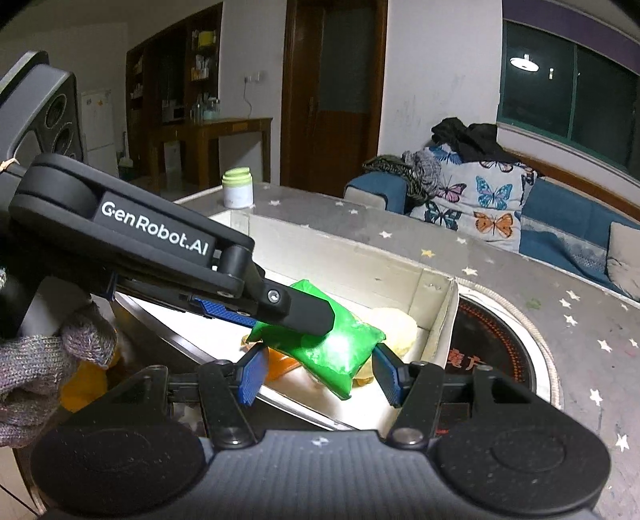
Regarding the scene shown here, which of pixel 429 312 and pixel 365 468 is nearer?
pixel 365 468

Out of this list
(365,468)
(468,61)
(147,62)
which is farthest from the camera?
(147,62)

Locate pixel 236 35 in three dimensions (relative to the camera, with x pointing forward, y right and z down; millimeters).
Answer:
(2016, -758, -2252)

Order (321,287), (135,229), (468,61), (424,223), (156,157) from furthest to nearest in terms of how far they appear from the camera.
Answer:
(156,157), (468,61), (424,223), (321,287), (135,229)

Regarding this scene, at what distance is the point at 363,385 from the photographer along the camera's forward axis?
0.767 feet

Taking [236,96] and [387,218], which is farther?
[236,96]

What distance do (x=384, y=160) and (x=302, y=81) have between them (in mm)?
1258

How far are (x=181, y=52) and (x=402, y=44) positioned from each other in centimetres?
279.7

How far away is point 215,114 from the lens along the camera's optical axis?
2278 mm

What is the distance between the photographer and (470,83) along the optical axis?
1391 millimetres

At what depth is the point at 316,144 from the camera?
234.1 centimetres

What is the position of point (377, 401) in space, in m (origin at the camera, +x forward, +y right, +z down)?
(0.220, 0.047, 0.098)

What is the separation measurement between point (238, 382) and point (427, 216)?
1512 millimetres

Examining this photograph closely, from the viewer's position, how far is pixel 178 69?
2.75m

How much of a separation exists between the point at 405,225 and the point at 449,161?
1132 millimetres

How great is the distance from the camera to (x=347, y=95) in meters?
2.02

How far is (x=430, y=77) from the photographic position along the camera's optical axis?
1.50 m

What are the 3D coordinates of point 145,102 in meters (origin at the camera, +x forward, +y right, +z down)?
(3.016, -2.314, -2.359)

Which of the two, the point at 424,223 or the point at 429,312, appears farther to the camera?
the point at 424,223

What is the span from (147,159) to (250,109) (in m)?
1.99

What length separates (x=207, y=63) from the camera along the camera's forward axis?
2.46 metres

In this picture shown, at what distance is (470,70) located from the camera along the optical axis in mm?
1343

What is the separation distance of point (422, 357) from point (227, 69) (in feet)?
9.90
